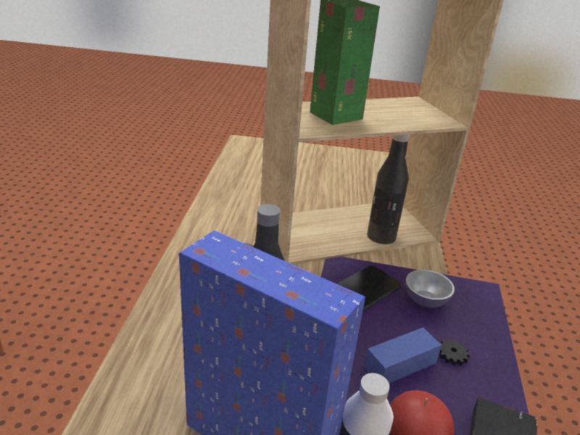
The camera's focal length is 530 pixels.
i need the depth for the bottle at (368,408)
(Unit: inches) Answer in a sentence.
The bottle at (368,408) has a depth from the camera of 21.7 inches.

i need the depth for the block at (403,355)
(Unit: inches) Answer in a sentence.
The block at (403,355) has a depth from the camera of 29.4 inches.

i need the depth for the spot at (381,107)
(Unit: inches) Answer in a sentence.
The spot at (381,107) has a depth from the camera of 39.7 inches.

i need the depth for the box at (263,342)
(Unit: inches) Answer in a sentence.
The box at (263,342) has a depth from the camera of 20.2 inches.

